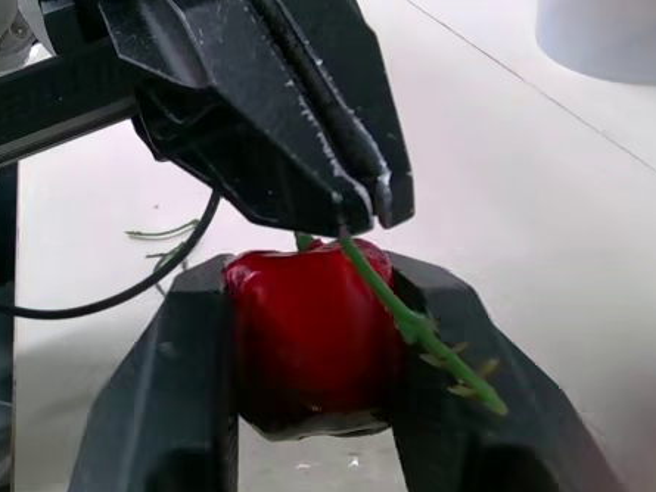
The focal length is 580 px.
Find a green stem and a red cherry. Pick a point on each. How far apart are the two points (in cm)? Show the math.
Green stem: pixel (419, 323), depth ≈ 6.9 cm
Red cherry: pixel (305, 342), depth ≈ 7.2 cm
Offset across the image ≈ 1.4 cm
Depth offset = 7.2 - 6.9 = 0.3 cm
Straight-line distance = √(offset across the image² + depth offset²) = √(1.4² + 0.3²) = 1.4 cm
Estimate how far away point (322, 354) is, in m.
0.07
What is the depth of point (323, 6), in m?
0.07
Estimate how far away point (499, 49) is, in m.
0.46
